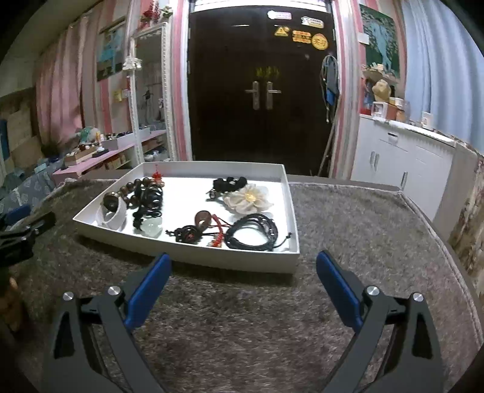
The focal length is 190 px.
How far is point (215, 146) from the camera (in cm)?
183.9
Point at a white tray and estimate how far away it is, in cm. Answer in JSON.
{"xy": [189, 180], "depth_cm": 38.8}
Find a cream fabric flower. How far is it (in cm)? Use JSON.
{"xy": [249, 199], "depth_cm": 27.5}
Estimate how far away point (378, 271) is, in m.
0.171
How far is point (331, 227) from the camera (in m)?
0.253
